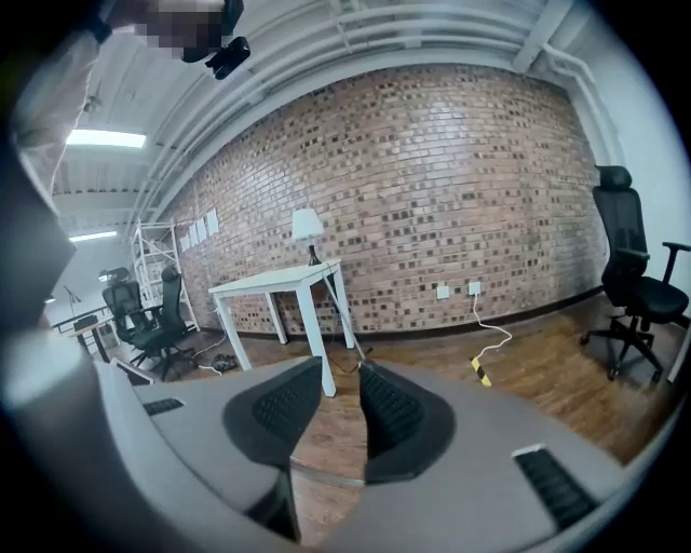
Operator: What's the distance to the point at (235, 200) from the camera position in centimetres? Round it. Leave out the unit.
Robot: 138
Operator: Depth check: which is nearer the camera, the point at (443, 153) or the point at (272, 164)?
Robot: point at (443, 153)
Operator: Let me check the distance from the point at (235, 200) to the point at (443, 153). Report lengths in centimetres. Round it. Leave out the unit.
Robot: 186
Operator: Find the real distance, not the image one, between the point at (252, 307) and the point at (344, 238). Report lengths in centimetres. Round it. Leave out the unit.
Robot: 124
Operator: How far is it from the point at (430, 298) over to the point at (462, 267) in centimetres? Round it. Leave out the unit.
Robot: 32
